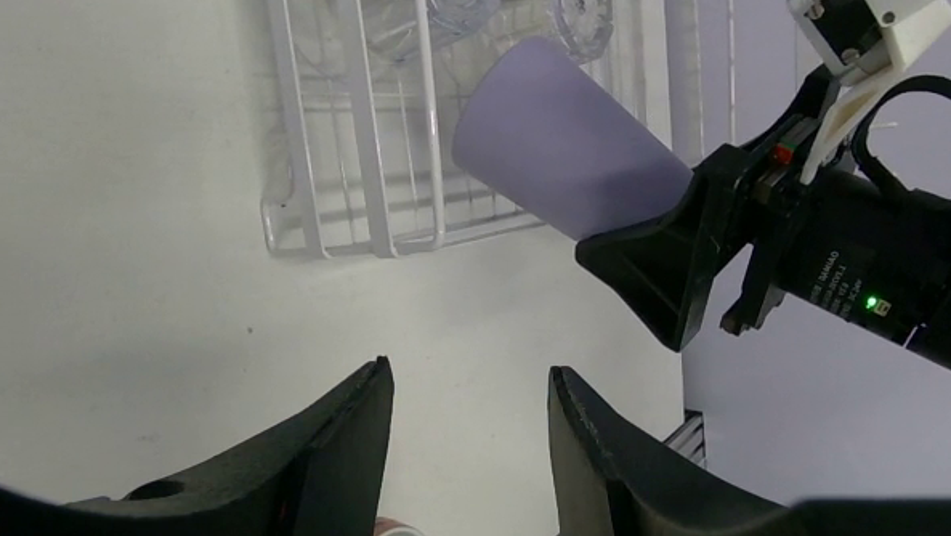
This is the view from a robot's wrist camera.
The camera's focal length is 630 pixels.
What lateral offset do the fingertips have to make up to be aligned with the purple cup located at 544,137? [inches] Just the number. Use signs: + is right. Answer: +1.2
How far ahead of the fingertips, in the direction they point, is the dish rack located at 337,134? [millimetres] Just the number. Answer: 257
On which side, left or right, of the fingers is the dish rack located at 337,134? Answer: left
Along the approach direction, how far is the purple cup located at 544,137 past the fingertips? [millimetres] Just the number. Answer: 188
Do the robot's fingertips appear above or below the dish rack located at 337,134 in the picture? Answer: below
